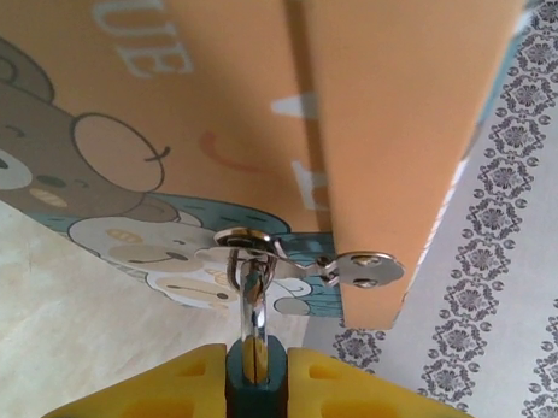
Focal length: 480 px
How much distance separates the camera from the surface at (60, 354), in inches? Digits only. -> 6.3
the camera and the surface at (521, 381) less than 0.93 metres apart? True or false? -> true
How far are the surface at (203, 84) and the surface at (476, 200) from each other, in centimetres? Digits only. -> 70.3
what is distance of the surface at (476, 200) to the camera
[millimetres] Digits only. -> 687
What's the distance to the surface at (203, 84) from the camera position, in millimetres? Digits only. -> 45
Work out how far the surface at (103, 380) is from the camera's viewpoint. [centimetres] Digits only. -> 19.1
